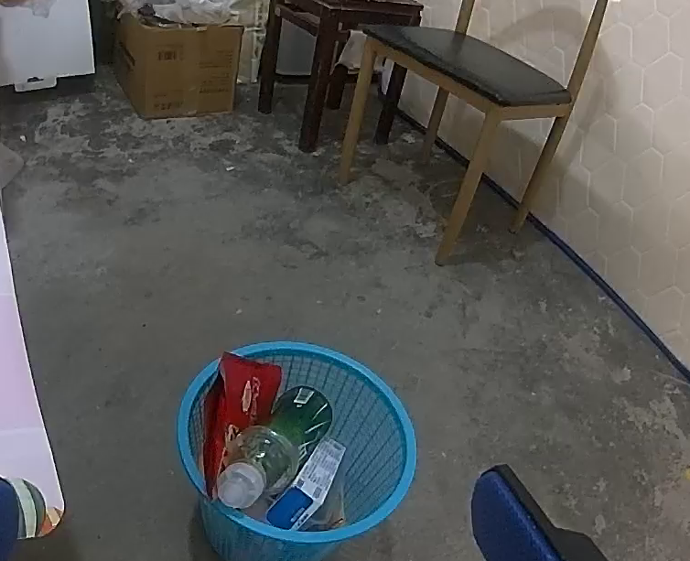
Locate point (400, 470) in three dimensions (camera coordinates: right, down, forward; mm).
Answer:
(62, 196, 566)

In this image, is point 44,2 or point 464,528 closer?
point 464,528

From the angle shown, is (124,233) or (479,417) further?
(124,233)

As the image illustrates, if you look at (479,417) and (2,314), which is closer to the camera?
(2,314)

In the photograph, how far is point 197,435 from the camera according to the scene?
572 mm

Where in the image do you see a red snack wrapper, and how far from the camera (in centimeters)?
(239, 419), 56.3 centimeters

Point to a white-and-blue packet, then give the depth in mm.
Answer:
(309, 485), 529 mm

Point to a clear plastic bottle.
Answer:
[262, 462]

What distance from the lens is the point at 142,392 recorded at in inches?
31.21

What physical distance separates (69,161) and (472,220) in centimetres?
101.4

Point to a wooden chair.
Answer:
[486, 84]

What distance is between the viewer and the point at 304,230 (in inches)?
47.47

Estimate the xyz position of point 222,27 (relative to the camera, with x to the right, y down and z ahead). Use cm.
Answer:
(-30.8, -69.7, 141.2)

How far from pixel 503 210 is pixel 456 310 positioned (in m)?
0.508

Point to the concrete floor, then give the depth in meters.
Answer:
[477, 359], 1.023 meters

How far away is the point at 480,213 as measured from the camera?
4.766 ft

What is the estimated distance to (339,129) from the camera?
1631mm

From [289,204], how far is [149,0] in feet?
2.524

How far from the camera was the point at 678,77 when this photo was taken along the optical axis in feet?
3.557

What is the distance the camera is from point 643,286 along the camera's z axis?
4.093 ft

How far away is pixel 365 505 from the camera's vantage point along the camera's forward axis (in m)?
0.601

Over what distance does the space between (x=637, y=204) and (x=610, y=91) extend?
0.279m
